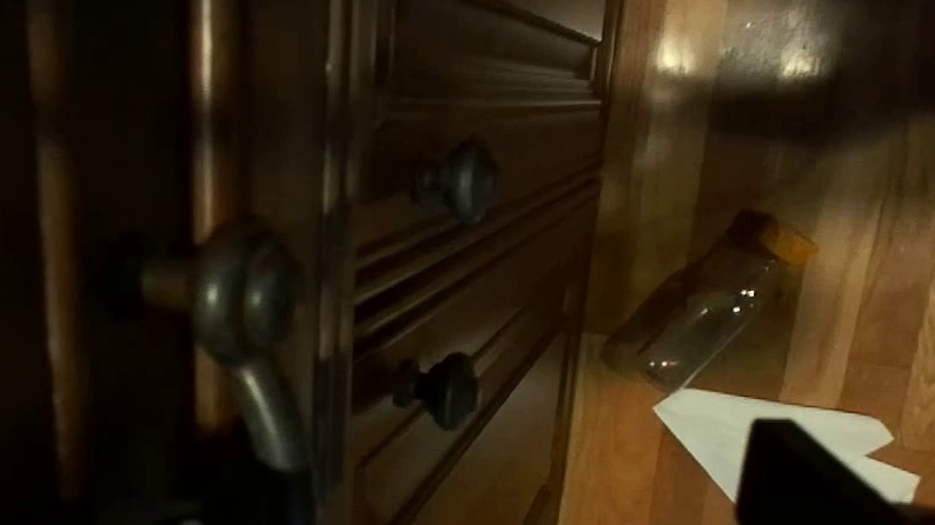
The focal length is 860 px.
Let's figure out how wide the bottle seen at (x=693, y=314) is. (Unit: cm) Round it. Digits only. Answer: 8
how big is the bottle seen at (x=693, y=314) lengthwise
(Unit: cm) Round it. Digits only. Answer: 20
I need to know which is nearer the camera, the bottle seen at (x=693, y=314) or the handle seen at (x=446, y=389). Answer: handle
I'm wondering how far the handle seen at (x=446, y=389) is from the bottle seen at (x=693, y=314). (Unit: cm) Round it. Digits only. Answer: 61
